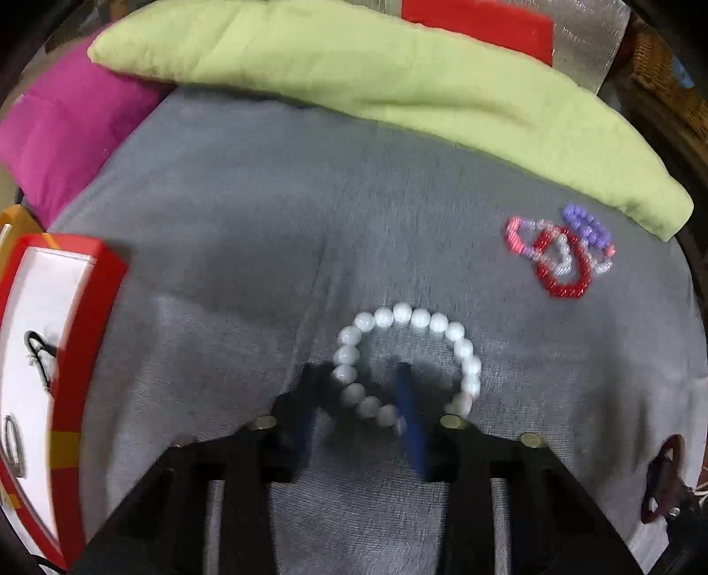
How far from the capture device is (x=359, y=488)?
0.094 meters

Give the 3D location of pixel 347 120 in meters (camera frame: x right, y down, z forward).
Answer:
(-0.006, -0.168, 0.209)

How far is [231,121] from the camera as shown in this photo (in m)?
0.202

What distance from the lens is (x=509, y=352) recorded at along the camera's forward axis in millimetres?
121

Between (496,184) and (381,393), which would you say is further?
(496,184)

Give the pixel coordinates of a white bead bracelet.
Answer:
(407, 354)

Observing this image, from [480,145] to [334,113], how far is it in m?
0.141

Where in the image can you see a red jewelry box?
(49, 354)

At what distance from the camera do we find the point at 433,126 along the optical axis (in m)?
0.200

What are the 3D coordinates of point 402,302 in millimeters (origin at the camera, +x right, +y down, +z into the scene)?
(24, 0, 132)

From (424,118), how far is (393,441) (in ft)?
0.814

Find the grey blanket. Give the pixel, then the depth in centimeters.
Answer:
(248, 248), 14.2 centimeters

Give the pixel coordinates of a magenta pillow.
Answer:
[67,133]

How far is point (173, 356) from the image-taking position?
11.3 centimetres

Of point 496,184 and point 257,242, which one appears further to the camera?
point 496,184

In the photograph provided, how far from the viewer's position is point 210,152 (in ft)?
0.595

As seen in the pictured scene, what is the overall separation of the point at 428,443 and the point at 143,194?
253 millimetres

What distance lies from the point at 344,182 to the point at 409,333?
108mm

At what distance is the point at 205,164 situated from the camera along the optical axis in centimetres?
17.5

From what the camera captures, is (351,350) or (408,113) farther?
(408,113)

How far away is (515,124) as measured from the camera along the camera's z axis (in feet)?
0.598
